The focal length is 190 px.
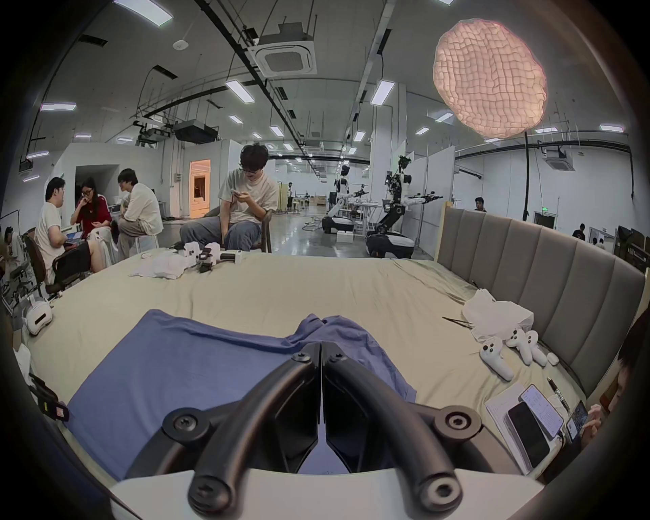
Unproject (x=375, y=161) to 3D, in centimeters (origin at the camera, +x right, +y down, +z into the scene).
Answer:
(153.8, -305.3, 531.9)

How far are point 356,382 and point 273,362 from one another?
1.150 ft

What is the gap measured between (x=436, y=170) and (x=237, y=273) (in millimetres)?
3224

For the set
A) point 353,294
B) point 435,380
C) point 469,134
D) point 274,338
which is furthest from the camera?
point 469,134

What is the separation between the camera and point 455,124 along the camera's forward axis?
4.989 m

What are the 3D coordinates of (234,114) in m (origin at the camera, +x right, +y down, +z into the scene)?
(-3.406, -5.466, 5.318)

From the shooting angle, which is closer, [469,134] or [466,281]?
[466,281]

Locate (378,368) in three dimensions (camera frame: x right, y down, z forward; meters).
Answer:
(0.112, 0.225, 0.352)

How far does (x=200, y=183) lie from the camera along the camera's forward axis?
20.187ft

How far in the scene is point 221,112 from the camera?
16.503 ft

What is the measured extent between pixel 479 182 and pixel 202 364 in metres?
9.123

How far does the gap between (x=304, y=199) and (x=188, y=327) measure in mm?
7127

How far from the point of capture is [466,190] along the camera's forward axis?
20.633 ft

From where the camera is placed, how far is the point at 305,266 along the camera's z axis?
911 mm

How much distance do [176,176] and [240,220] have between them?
712.8cm

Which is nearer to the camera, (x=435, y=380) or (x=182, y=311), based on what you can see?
(x=435, y=380)

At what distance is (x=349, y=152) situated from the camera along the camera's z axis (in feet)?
22.205

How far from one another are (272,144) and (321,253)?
660.1 centimetres

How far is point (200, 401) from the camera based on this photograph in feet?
0.749

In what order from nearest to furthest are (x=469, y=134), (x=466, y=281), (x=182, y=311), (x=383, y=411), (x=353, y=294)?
(x=383, y=411)
(x=182, y=311)
(x=353, y=294)
(x=466, y=281)
(x=469, y=134)

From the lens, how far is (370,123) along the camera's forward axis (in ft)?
18.229

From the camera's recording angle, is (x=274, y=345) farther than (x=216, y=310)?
No

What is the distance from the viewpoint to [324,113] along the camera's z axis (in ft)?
19.749
